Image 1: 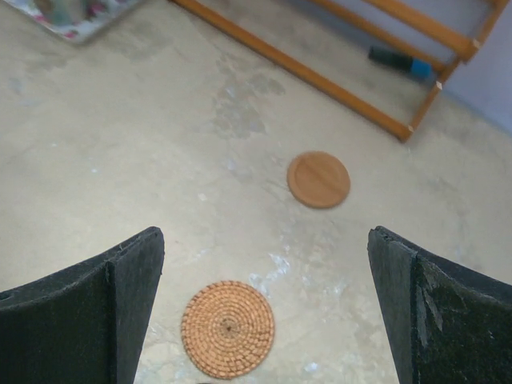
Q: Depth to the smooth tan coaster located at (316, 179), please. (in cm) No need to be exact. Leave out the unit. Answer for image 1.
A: 49
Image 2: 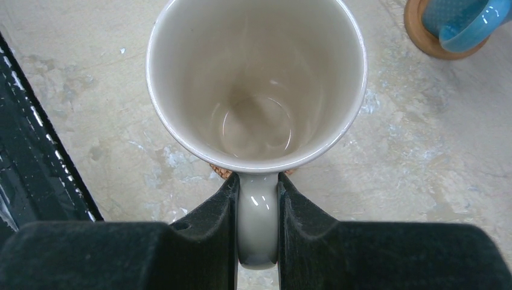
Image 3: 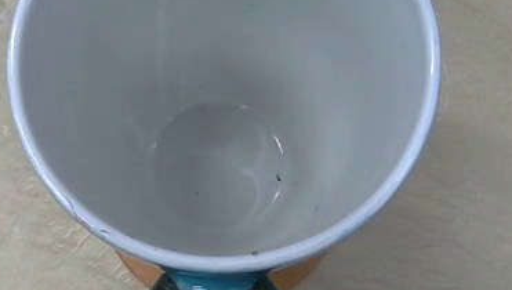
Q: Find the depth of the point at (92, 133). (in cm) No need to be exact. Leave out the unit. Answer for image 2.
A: 26
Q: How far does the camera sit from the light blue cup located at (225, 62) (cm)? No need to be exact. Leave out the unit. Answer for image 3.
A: 17
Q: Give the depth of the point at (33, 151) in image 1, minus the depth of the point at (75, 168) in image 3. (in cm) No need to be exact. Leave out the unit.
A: 36
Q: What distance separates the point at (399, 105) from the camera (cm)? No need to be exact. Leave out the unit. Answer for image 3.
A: 12
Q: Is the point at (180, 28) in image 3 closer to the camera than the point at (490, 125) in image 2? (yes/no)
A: Yes
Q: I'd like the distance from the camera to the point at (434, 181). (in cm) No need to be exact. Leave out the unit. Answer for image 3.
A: 23
